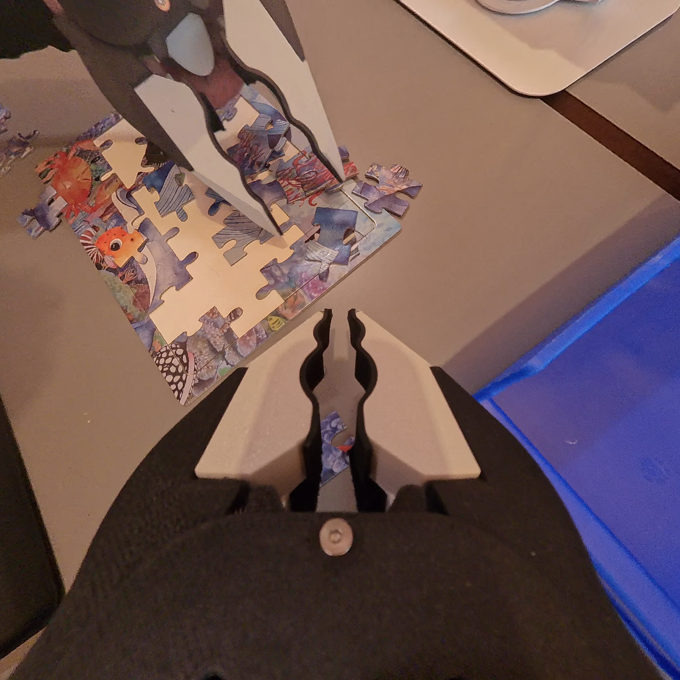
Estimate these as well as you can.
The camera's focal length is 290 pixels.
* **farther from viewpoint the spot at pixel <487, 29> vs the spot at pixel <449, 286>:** The spot at pixel <487, 29>
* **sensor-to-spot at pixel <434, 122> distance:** 241 millimeters
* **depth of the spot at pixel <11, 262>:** 264 millimeters
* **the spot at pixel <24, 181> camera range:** 285 millimeters
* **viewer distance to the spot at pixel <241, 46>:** 147 millimeters
